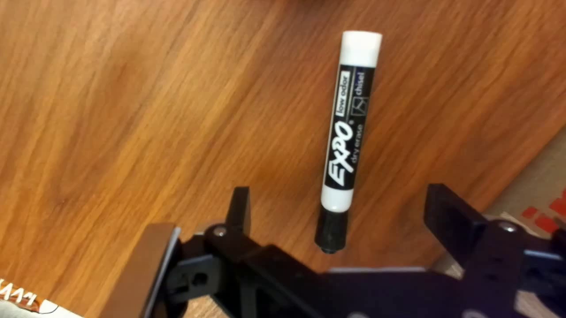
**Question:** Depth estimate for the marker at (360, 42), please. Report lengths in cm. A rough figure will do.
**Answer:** approx. 15 centimetres

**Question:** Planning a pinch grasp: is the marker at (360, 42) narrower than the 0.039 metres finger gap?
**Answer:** yes

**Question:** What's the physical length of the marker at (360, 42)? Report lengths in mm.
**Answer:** approx. 119 millimetres

